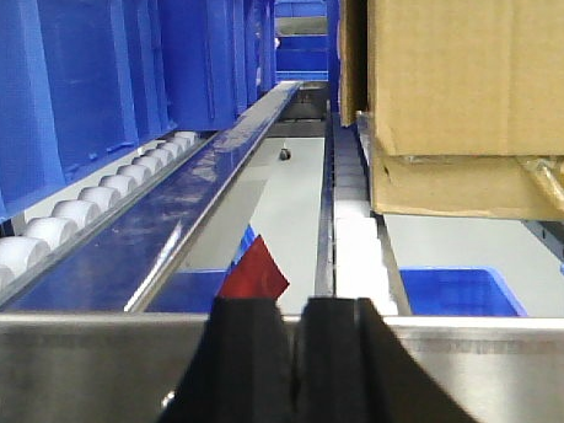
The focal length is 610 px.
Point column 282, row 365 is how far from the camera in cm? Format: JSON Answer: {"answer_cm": 8.9}
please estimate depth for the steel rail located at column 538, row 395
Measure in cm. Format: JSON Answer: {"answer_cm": 16.3}
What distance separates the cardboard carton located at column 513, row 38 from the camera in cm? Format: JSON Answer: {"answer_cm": 29.4}
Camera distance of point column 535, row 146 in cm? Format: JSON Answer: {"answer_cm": 30.5}
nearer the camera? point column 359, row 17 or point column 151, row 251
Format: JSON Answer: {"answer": "point column 151, row 251"}
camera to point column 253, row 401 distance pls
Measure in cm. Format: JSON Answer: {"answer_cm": 8.1}
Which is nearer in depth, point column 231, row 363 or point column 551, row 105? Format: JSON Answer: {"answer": "point column 231, row 363"}
